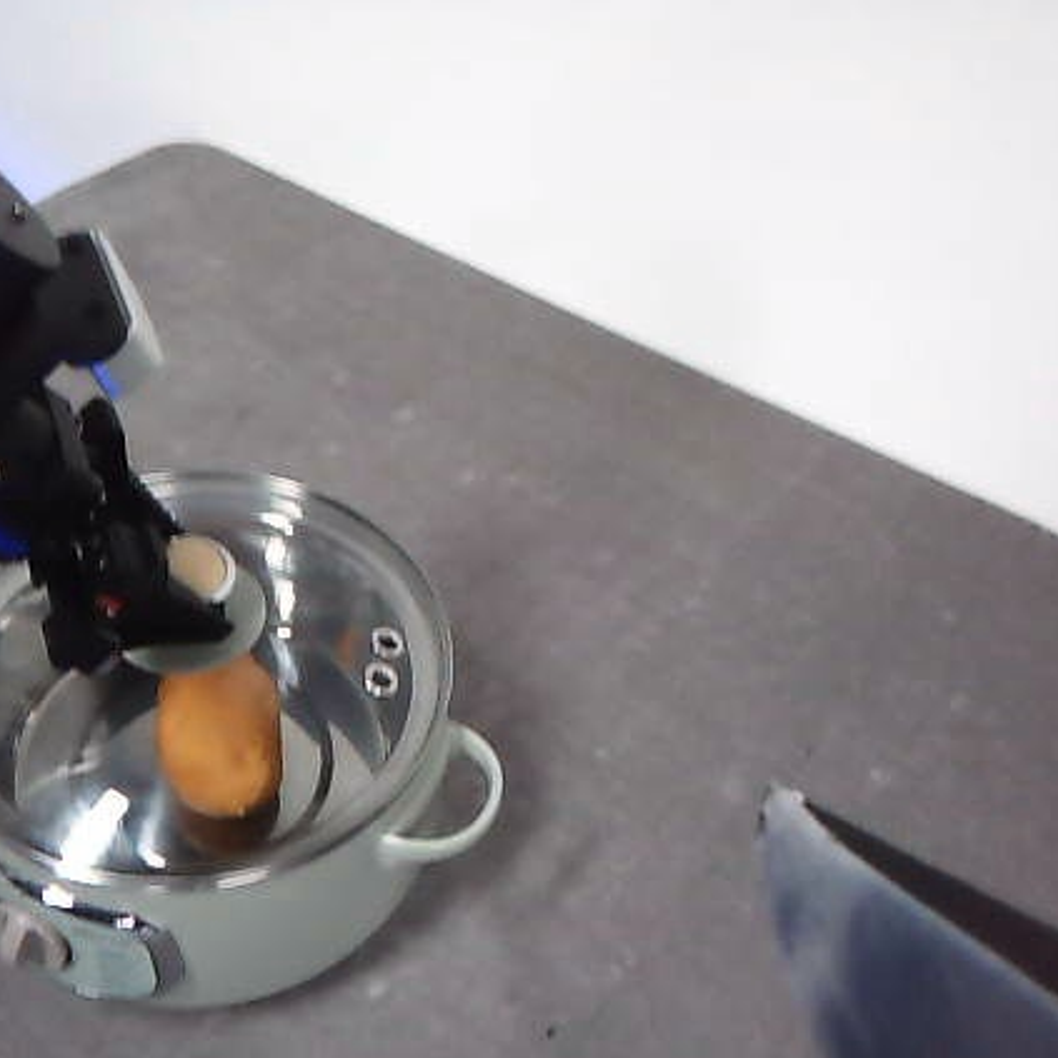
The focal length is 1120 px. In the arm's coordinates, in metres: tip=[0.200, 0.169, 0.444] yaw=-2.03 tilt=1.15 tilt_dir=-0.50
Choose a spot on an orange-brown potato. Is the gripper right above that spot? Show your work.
Orange-brown potato: at (218, 739)
Where the gripper would land: below the image
Gap right in the image ≈ -0.040 m
Gap up in the image ≈ 0.249 m
Image right, in the arm's axes = (cos(yaw), sin(yaw)) = (cos(-2.03), sin(-2.03)) = (-0.443, -0.896)
Image up, in the arm's axes = (-sin(yaw), cos(yaw)) = (0.896, -0.443)
Move = gap right × image right + gap up × image up = -0.040 × (-0.443, -0.896) + 0.249 × (0.896, -0.443) = (0.241, -0.074) m
New position = tip + move = (0.200, 0.169) + (0.241, -0.074) = (0.441, 0.095) m
Length of the move = √(0.241² + (-0.074)²) = 0.252 m
Lined up (within 0.02 m)? 0.252 ≥ 0.02, so no
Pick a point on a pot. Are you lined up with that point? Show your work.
Pot: at (108, 889)
Where the gripper would land: below the image
Gap right in the image ≈ -0.075 m
Gap up in the image ≈ 0.154 m
Image right, in the arm's axes = (cos(yaw), sin(yaw)) = (cos(-2.03), sin(-2.03)) = (-0.443, -0.896)
Image up, in the arm's axes = (-sin(yaw), cos(yaw)) = (0.896, -0.443)
Move = gap right × image right + gap up × image up = -0.075 × (-0.443, -0.896) + 0.154 × (0.896, -0.443) = (0.171, -0.001) m
New position = tip + move = (0.200, 0.169) + (0.171, -0.001) = (0.371, 0.168) m
Length of the move = √(0.171² + (-0.001)²) = 0.171 m
Lined up (within 0.02 m)? 0.171 ≥ 0.02, so no
